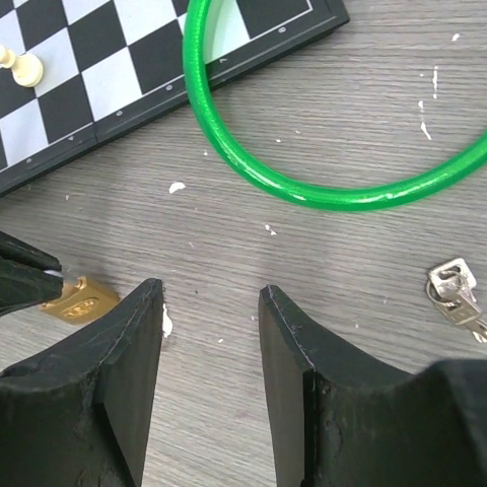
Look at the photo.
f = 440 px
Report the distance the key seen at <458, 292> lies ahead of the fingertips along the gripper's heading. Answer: 0.033m more.
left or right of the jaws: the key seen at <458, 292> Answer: Right, judging by the image.
